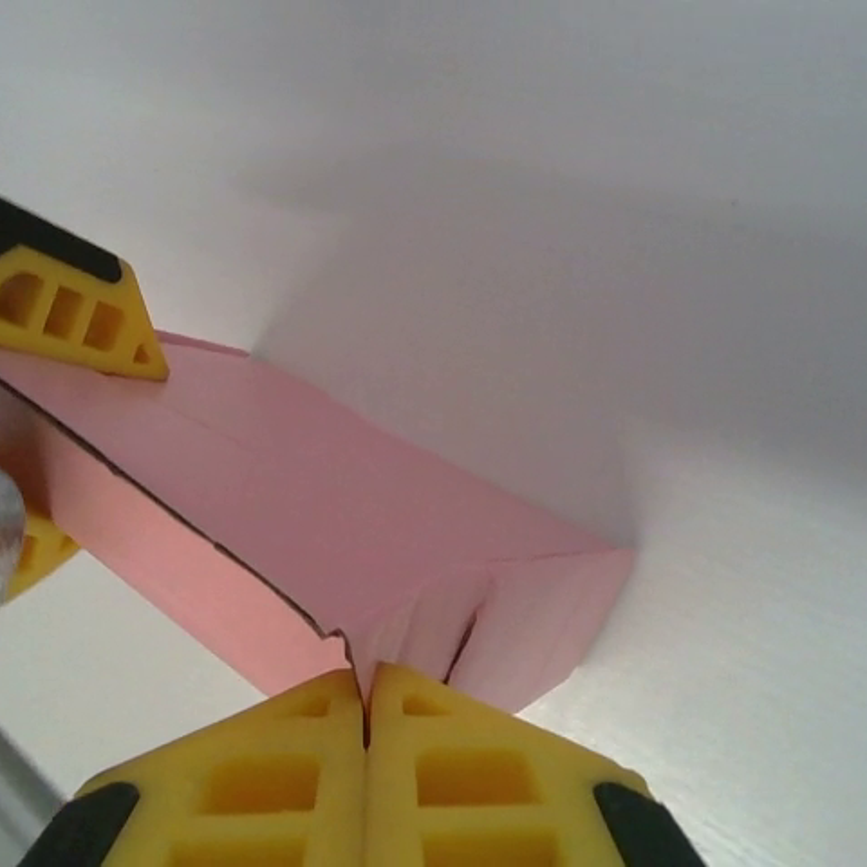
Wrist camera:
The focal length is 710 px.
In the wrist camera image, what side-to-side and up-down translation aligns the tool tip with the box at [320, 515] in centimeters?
Left by 0.8 centimeters, up by 0.8 centimeters.
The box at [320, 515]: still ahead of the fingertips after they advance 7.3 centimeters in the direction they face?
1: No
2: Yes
1
